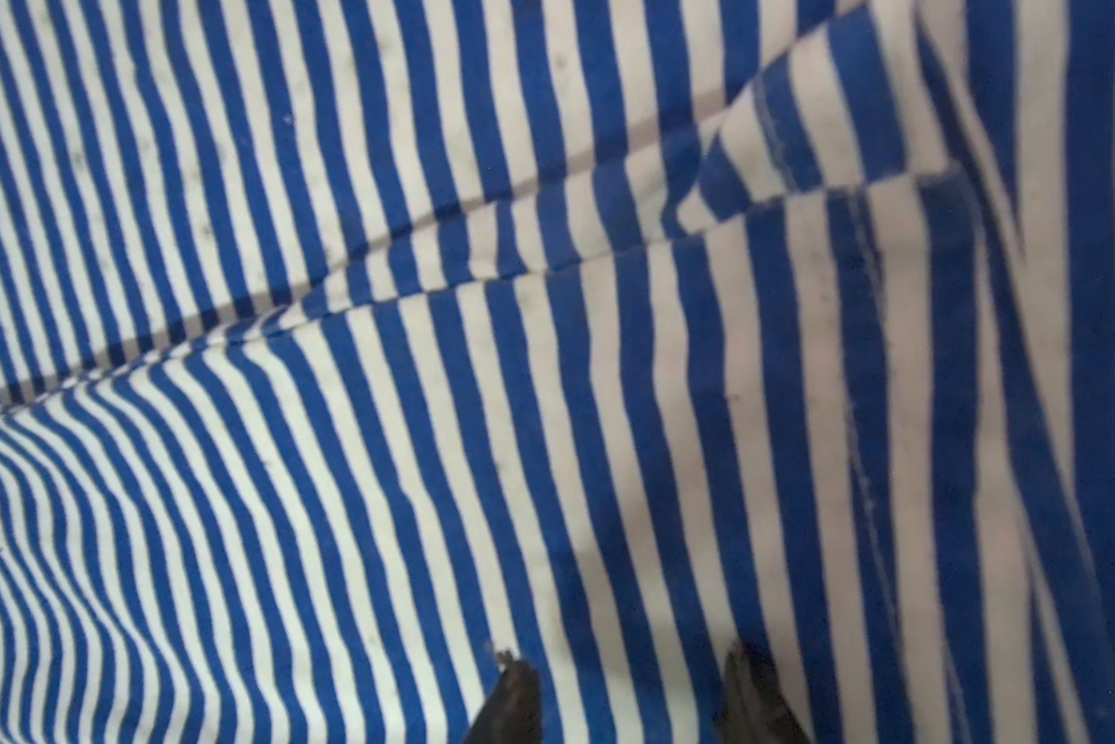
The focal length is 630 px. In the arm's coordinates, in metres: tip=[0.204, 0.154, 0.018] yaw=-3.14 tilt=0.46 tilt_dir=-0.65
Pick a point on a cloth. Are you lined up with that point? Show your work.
Cloth: pixel (458, 228)
Going straight down, the gripper lands at: (641, 664)
Offset right in the picture ≈ -0.028 m
Offset up in the picture ≈ 0.064 m
Picture right, in the arm's axes = (cos(yaw), sin(yaw)) = (cos(-3.14), sin(-3.14)) = (-1.000, -0.002)
Picture up, in the arm's axes = (-sin(yaw), cos(yaw)) = (0.002, -1.000)
Move = offset right × picture right + offset up × picture up = -0.028 × (-1.000, -0.002) + 0.064 × (0.002, -1.000) = (0.028, -0.064) m
Target = tip + move = (0.204, 0.154) + (0.028, -0.064) = (0.232, 0.090) m
Distance to move = √(0.028² + (-0.064)²) = 0.070 m
Lined up (within 0.02 m)? 0.070 ≥ 0.02, so no
